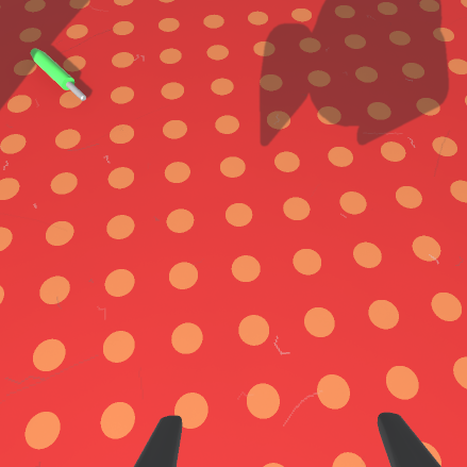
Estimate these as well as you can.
<question>Tell the distance of the fingers tips to the plug at 55,72.</question>
<answer>Something like 0.270m.</answer>
<question>by how far is pixel 189,149 above or below the gripper axis in the wrist cam image</question>
<answer>Roughly 0.038m up.</answer>
<question>What's the forward offset of pixel 327,196 from the fingertips along the tool axis?</question>
<answer>0.161m more.</answer>
<question>With respect to the gripper, is pixel 327,196 located on the left or on the right?</question>
<answer>Should be right.</answer>
